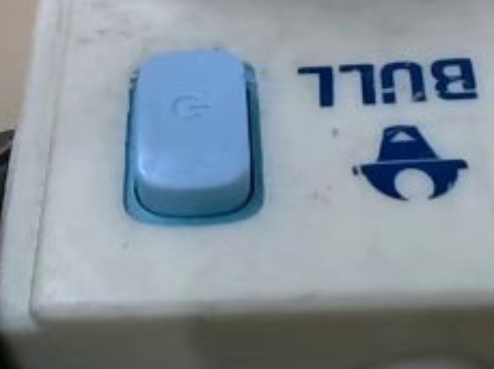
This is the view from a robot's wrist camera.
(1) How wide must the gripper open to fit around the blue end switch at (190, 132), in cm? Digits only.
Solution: 1.2
